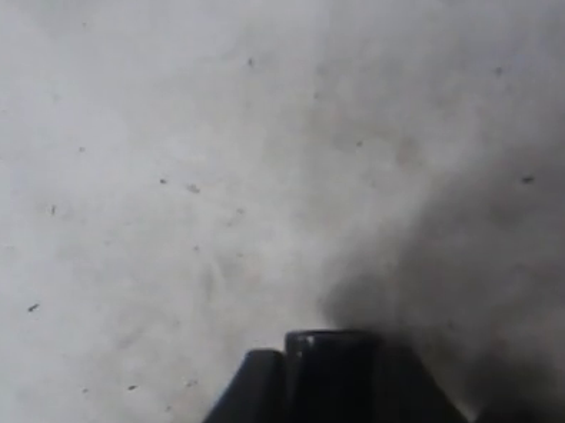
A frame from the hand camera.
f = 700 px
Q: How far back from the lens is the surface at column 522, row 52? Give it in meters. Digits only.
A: 0.095
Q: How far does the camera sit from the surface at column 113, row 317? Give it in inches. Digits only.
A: 7.0
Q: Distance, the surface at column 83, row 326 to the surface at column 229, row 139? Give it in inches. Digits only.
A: 3.2
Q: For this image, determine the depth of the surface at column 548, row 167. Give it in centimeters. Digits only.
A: 10.0
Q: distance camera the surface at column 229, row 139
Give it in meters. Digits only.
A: 0.132
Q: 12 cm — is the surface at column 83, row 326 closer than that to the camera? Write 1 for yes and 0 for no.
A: 0
